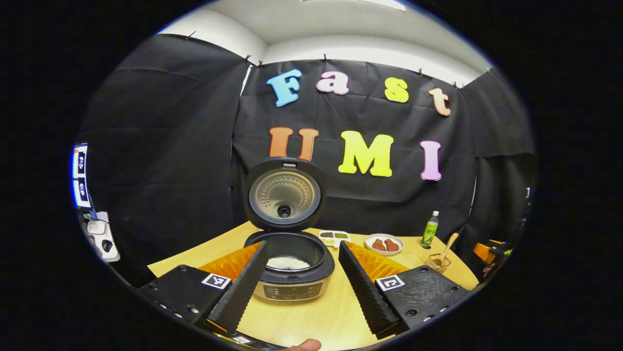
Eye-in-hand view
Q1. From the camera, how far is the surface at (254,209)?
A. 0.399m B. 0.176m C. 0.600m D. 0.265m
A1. A

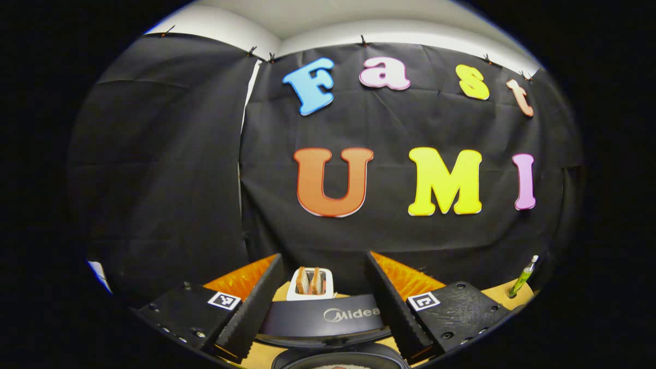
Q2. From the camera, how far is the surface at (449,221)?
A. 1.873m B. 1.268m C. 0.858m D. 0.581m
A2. D

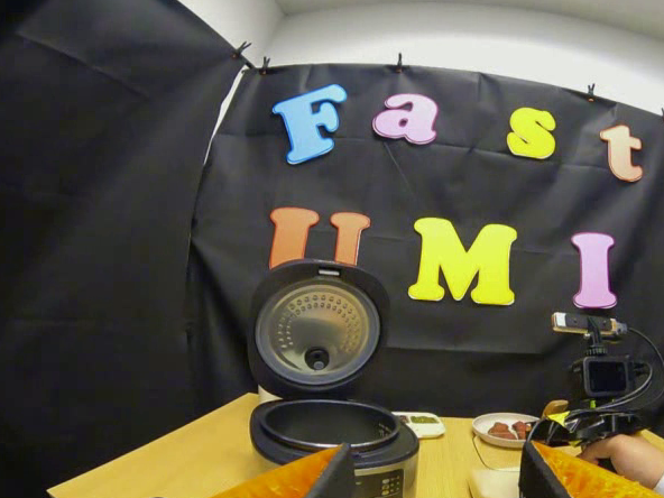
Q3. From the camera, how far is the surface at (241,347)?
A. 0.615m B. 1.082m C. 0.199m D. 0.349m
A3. B

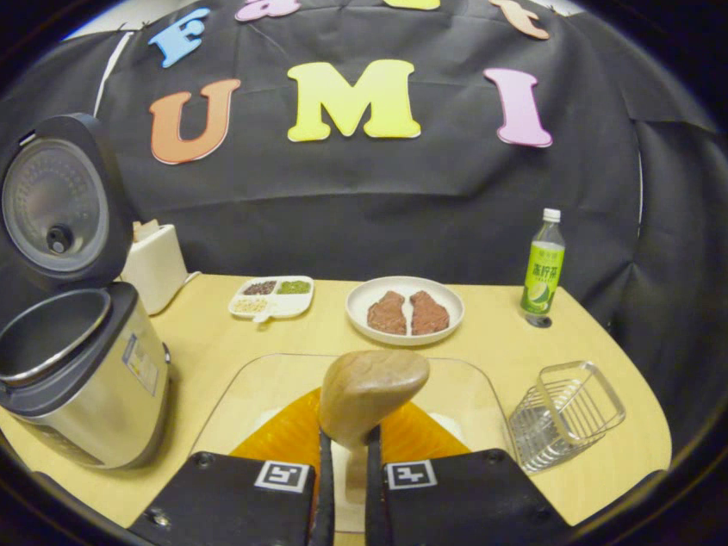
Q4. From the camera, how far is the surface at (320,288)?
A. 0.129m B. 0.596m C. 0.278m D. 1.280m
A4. B

